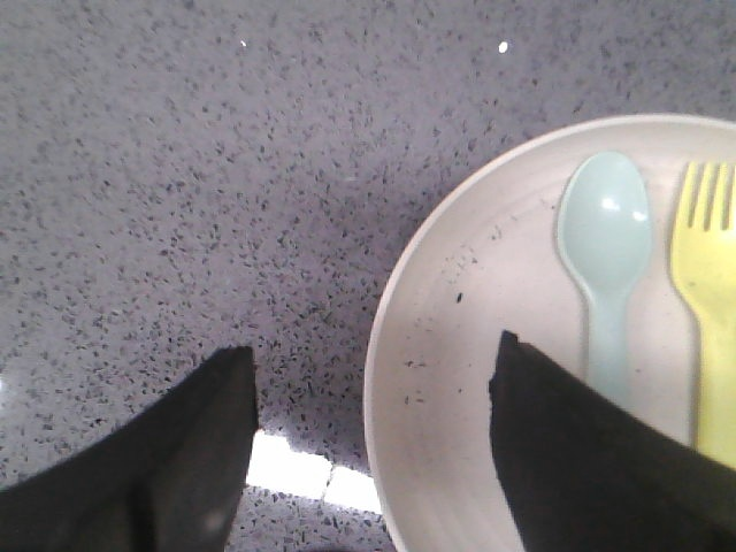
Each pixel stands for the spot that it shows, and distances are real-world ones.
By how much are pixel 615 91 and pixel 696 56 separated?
3.6 centimetres

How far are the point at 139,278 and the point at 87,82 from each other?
94mm

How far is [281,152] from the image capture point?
237 millimetres

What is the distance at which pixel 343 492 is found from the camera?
0.208 metres

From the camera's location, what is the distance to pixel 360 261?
225 millimetres

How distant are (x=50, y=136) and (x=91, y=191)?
0.034 meters

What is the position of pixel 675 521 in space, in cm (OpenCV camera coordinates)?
(3.4, 3.0, 6.3)

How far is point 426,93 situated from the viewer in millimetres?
237

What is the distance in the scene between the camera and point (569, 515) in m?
0.084

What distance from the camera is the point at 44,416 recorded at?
0.731 feet

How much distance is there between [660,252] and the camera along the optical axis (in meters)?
0.212

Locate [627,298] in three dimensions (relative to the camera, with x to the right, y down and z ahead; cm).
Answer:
(9.5, 1.8, 20.8)

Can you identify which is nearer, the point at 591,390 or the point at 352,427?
the point at 591,390

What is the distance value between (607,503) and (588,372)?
0.141m

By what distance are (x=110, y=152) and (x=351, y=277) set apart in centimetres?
11.9

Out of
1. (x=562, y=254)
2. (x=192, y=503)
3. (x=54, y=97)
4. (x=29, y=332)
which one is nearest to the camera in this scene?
(x=192, y=503)

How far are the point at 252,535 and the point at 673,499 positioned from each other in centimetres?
18.0

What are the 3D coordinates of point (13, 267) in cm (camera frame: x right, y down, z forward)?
(-14.8, 0.7, 23.7)

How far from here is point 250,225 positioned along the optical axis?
232 millimetres

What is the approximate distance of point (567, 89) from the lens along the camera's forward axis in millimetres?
231

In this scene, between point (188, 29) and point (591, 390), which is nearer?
point (591, 390)

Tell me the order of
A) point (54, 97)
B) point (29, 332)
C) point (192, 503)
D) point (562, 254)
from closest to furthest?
point (192, 503), point (562, 254), point (29, 332), point (54, 97)

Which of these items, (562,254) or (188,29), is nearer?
(562,254)
